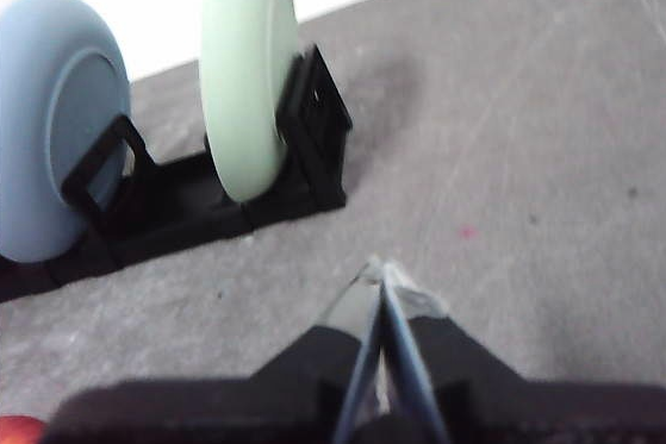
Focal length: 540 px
From the wrist camera's view, which side of the apple located at (18, 436) faces toward the gripper: left or right?
right
If you covered the right half of this photo with your hand, would most of the black rack located at (172, 206) still be visible?
yes
If the apple located at (18, 436) were pushed a little toward the left edge of the frame, would it get farther from the centre?
yes
